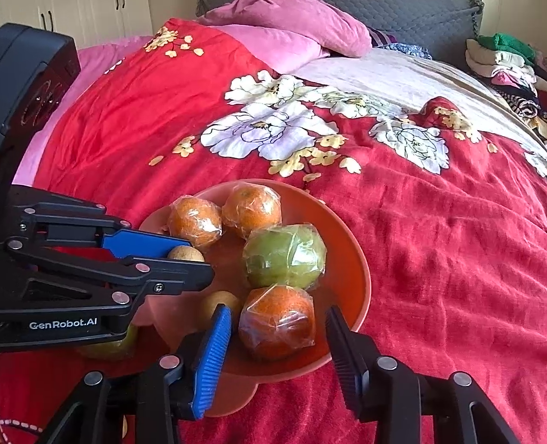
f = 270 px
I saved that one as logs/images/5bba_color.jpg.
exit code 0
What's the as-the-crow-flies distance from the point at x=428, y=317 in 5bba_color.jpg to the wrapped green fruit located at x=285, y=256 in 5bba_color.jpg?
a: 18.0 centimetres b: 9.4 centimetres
b
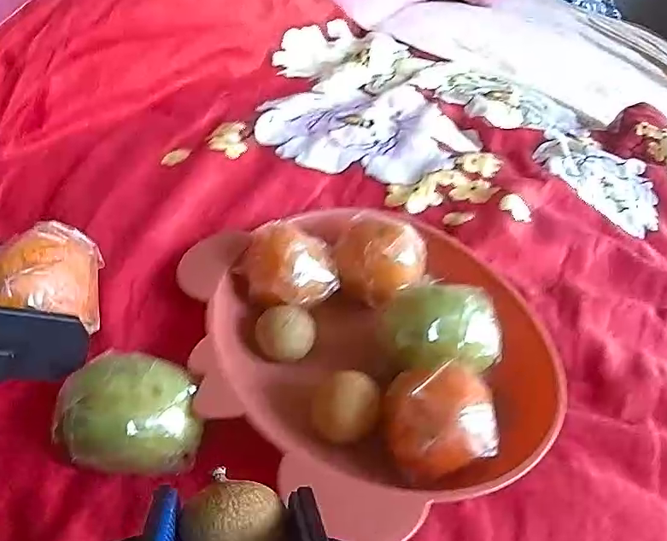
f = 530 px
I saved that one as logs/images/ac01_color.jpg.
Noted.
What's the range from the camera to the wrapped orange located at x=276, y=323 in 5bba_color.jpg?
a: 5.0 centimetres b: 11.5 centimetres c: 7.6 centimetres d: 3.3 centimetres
b
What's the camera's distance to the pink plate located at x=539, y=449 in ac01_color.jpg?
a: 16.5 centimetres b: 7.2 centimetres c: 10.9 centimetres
a
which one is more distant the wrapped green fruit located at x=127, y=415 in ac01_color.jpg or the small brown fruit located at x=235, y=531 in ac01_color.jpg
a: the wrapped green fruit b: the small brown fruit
a
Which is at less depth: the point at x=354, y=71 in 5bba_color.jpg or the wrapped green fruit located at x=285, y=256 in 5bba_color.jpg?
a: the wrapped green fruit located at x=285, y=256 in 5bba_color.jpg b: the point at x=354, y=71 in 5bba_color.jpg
a
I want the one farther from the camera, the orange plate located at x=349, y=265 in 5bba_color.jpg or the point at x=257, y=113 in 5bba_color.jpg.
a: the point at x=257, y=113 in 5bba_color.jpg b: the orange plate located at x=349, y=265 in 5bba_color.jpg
a
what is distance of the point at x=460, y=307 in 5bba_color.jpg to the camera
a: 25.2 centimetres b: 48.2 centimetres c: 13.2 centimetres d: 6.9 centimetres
c
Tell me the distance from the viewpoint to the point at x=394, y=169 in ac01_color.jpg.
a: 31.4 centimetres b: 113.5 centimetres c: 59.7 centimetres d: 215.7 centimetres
a
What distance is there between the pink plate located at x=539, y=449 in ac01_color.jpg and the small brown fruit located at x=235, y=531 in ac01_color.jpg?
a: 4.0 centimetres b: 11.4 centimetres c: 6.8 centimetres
b
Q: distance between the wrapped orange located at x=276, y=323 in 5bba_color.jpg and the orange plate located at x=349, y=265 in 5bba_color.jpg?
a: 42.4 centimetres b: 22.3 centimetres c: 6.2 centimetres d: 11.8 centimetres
c
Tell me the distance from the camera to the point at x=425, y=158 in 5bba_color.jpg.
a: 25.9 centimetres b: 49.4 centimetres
a
